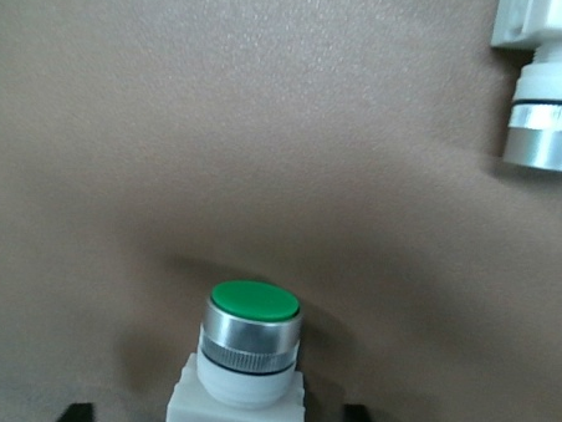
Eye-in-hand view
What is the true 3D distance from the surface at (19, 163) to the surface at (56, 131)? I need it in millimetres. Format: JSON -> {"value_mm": 16}
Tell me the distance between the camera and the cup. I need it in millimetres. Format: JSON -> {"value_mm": null}
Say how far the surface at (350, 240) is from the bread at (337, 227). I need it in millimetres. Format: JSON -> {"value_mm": null}
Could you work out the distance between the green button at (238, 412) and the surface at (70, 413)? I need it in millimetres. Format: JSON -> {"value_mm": 52}
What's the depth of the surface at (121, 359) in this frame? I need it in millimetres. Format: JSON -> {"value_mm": 149}
